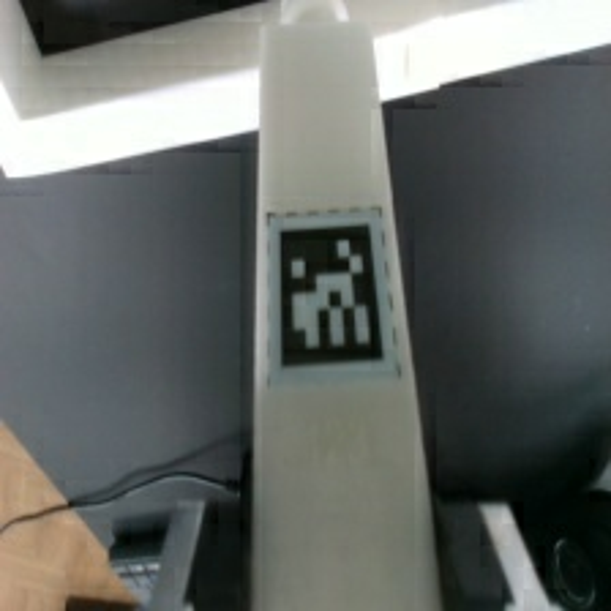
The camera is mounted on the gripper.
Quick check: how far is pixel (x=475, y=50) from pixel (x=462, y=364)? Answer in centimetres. 20.4 cm
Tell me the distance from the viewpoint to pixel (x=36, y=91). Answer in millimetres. 213 mm
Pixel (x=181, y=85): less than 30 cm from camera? Yes
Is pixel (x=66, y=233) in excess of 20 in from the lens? No
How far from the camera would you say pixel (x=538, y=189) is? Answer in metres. 0.280 m
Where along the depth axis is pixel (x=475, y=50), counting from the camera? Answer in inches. 7.7 in
